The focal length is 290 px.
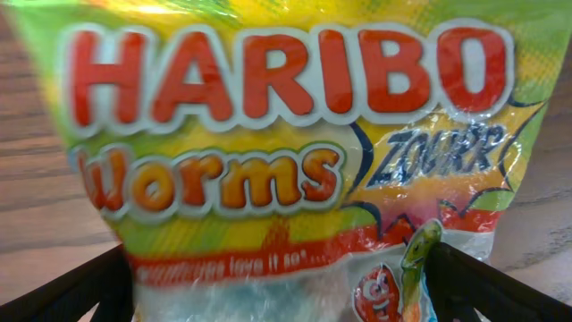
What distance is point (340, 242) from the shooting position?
0.07 m

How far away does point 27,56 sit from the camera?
0.304ft

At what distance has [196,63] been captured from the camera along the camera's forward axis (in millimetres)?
67

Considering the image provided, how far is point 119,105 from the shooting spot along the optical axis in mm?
66

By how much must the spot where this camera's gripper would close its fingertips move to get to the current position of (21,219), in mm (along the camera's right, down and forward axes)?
(-96, -13, 11)

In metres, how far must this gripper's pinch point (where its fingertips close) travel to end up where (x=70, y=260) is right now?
0.08

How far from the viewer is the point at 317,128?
69 millimetres

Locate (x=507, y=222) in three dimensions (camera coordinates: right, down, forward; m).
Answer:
(0.082, 0.023, 0.105)

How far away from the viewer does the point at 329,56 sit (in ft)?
0.22

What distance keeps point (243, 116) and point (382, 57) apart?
0.04 meters

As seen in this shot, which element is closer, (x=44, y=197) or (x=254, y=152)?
(x=254, y=152)

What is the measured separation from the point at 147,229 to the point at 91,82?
0.04 meters

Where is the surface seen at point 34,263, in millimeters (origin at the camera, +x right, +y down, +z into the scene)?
(-95, 40, 110)

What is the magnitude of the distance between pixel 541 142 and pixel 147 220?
0.416 feet

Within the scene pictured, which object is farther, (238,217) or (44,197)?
(44,197)

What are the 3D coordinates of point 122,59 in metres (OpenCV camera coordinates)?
(-0.037, -0.023, 0.066)

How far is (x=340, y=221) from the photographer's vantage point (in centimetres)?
7.4

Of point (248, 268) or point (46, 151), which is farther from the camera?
point (46, 151)

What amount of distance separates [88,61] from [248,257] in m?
0.06

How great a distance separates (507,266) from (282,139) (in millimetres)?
106

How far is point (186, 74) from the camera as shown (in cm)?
6.7

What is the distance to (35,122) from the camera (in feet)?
0.32

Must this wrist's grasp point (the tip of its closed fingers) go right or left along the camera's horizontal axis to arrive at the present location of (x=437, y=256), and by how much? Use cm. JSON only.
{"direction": "right", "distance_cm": 4.6}
